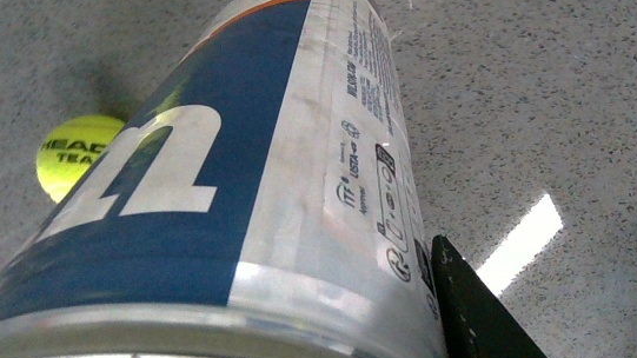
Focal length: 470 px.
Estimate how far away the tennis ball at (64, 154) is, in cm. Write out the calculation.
Actual size ≈ 5.4 cm
Edge pixels: (40, 184), (98, 116)
Apparent size = √((98 - 40)² + (184 - 116)²) = 89 px
Depth = focal length · actual size / apparent size = 470 · 5.4 / 89 = 28.5 cm
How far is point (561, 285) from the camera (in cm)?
34.4
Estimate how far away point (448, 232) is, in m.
0.34
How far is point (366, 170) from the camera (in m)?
0.08
